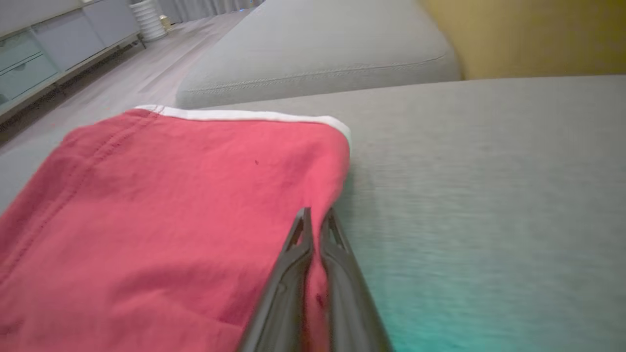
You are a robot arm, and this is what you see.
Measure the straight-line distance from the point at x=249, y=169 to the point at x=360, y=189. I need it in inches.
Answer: Around 2.6 in.
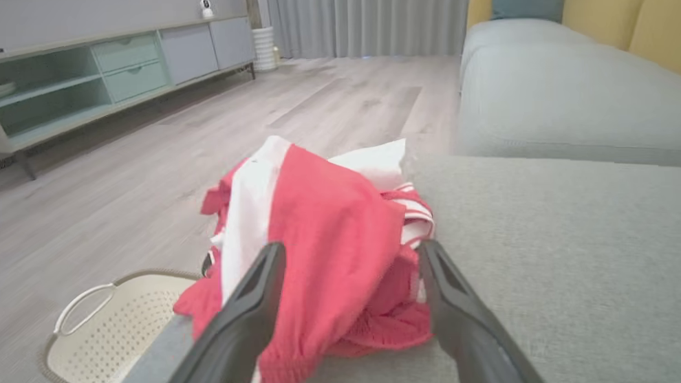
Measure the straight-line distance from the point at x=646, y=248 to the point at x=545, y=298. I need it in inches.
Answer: Around 4.1 in.
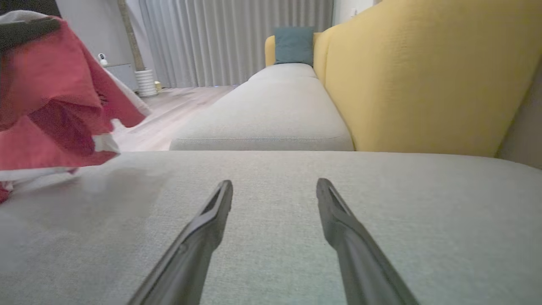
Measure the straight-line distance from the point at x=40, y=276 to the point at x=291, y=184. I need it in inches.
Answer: Around 11.2 in.
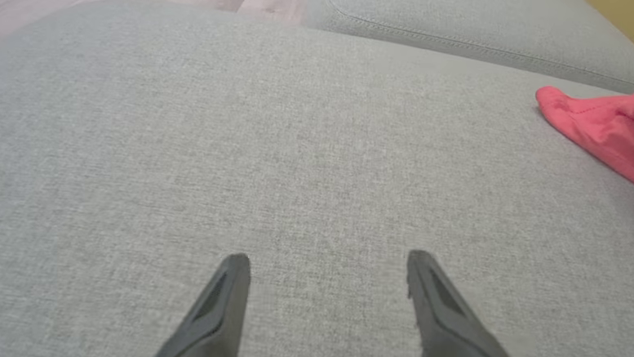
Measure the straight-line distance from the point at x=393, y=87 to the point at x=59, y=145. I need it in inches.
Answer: Around 8.2 in.
